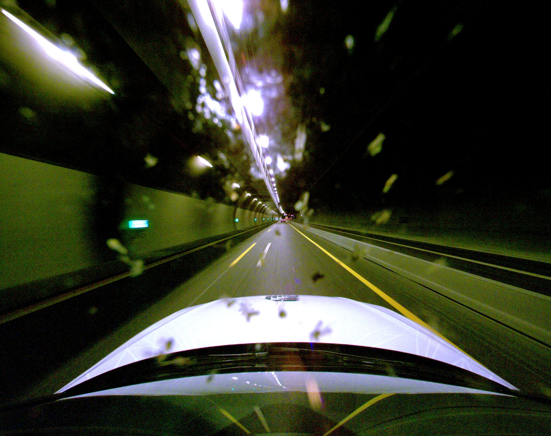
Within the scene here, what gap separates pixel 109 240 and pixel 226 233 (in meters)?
15.2

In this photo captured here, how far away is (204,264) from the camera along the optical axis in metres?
7.19

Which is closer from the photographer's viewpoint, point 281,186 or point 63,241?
point 63,241

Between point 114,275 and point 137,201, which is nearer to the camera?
point 114,275

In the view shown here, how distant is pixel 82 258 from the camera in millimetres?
6432

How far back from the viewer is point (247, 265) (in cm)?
678

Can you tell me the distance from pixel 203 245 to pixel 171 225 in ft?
7.07

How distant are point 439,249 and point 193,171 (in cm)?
1357

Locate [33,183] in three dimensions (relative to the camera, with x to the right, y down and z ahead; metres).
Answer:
(-6.22, -0.83, 5.22)

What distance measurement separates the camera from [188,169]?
11.9 m

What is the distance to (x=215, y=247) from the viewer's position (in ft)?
38.5

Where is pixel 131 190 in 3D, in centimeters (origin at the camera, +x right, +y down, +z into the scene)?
(-613, -108, 852)

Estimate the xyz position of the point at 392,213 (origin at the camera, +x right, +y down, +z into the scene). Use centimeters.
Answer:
(1071, -30, 1949)

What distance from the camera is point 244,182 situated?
76.7 ft

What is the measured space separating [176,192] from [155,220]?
86.9 inches

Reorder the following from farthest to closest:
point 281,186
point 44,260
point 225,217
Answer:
point 281,186
point 225,217
point 44,260

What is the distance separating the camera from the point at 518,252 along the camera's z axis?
26.0ft

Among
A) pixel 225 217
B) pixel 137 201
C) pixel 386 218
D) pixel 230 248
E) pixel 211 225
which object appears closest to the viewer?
pixel 137 201

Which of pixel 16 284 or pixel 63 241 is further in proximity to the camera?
pixel 63 241

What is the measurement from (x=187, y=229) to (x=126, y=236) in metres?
5.45

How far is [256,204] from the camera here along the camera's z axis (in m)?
42.8

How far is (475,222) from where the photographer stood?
1110cm

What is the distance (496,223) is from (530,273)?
6.26m
